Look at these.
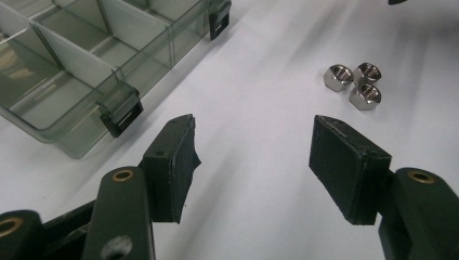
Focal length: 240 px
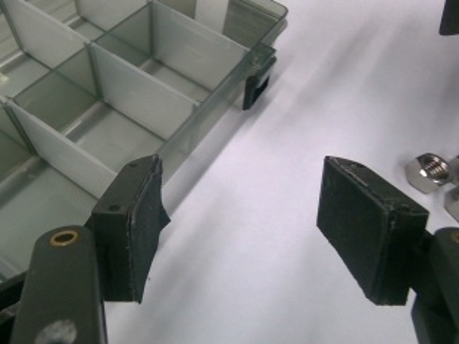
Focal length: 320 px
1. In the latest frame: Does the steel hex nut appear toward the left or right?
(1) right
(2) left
1
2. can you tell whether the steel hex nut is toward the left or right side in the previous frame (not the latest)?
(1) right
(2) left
1
